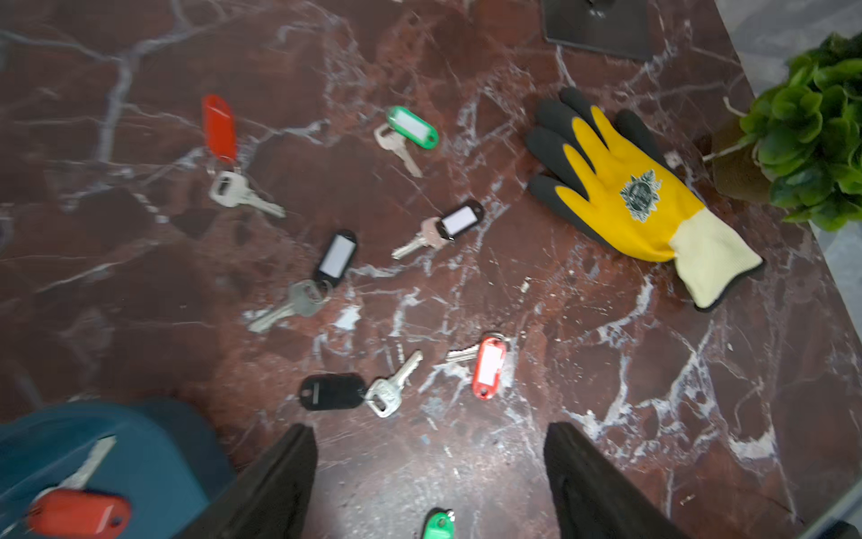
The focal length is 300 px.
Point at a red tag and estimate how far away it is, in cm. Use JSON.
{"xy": [219, 131], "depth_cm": 22.5}
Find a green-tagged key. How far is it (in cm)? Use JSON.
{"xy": [405, 122], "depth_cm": 27.0}
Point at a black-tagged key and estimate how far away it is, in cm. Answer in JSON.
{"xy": [327, 391], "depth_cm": 22.4}
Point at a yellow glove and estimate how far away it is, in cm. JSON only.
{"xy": [621, 197], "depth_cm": 28.2}
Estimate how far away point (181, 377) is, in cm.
20.7
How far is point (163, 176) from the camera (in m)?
0.22
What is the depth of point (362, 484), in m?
0.22
